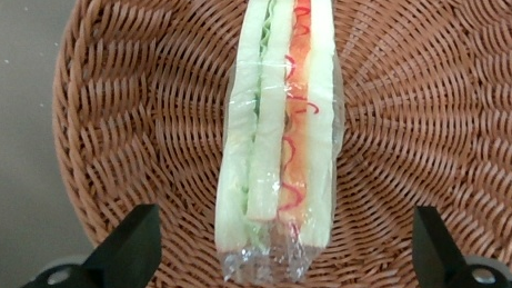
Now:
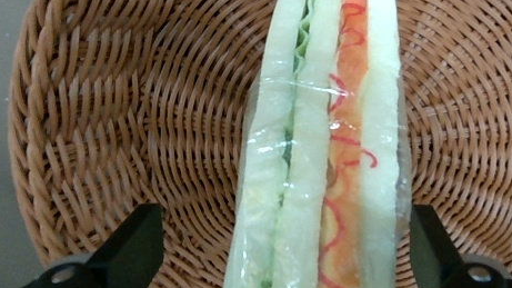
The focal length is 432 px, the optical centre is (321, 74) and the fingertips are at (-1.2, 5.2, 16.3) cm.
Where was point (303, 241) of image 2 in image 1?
[269, 160]
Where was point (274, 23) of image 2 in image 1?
[245, 25]
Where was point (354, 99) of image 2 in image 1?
[301, 69]
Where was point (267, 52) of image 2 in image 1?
[240, 45]
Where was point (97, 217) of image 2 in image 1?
[120, 187]
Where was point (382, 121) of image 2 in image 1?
[322, 83]
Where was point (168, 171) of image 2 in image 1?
[173, 151]
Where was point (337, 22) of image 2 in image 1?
[289, 20]
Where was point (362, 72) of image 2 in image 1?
[306, 52]
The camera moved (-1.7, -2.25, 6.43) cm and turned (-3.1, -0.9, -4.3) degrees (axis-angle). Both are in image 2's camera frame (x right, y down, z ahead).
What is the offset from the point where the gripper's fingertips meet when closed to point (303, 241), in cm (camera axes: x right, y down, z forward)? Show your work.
Same point in image 1: (269, 160)
Lens distortion: small
Corrected for the turn = (269, 160) rotated by (3.1, 0.9, 4.3) degrees = (271, 132)
Parallax in y = 132 - 241 = -109 px
Pixels from centre = 132 - 74 = 58 px
Depth = (focal length * move down - pixels from centre * move ahead) / parallax = (432 * (-2.25) - 58 * 6.43) / (-109) = (-972 - 372.94) / (-109) = -1344.94 / (-109) = 12.3 cm
Right of the camera = (x - centre x) * depth / focal length = (303 - 321) * 12.3 / 432 = -0.5 cm
Down from the camera = (y - centre y) * depth / focal length = (241 - 74) * 12.3 / 432 = 4.8 cm
From the fingertips = (right, down, depth) - fingertips = (-0.5, 4.8, 12.3) - (-1.2, 5.2, 16.3) = (0.7, -0.4, -4.0) cm
If I closed now, would that point be between the fingertips? maybe
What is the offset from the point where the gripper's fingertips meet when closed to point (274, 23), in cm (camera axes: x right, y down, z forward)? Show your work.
Same point in image 1: (245, 25)
Lens distortion: small
Corrected for the turn = (245, 25) rotated by (3.1, 0.9, 4.3) degrees = (256, -4)
Parallax in y = -4 - 23 = -27 px
Pixels from centre = -4 - 74 = -78 px
Depth = (focal length * move down - pixels from centre * move ahead) / parallax = (432 * (-2.25) - (-78) * 6.43) / (-27) = (-972 - (-501.54)) / (-27) = -470.46 / (-27) = 17.4 cm
Right of the camera = (x - centre x) * depth / focal length = (274 - 321) * 17.4 / 432 = -1.9 cm
Down from the camera = (y - centre y) * depth / focal length = (23 - 74) * 17.4 / 432 = -2.1 cm
From the fingertips = (right, down, depth) - fingertips = (-1.9, -2.1, 17.4) - (-1.2, 5.2, 16.3) = (-0.7, -7.3, 1.1) cm
If I closed now, would that point be between the fingertips? no
